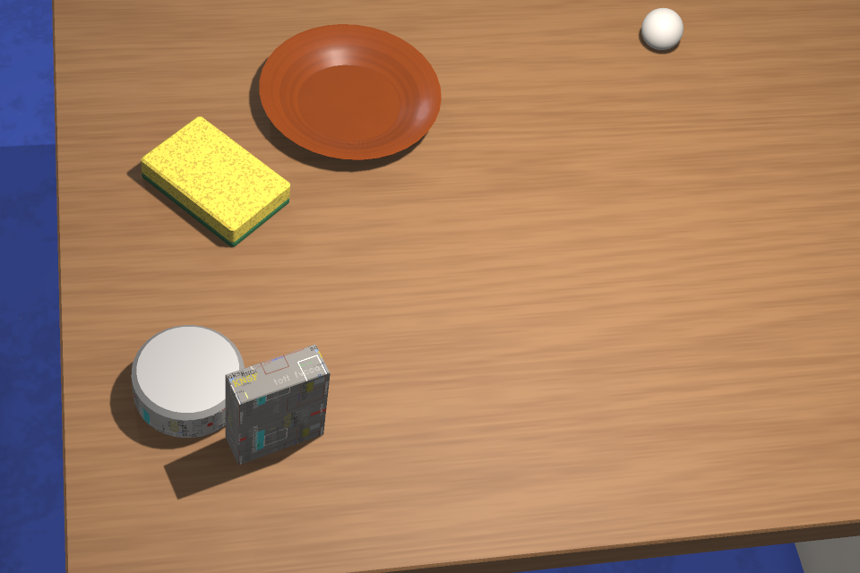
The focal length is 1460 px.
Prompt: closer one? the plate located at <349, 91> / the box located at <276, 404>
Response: the box

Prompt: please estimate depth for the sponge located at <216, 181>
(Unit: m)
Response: 1.23 meters

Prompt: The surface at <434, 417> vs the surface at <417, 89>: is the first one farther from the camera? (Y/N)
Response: N

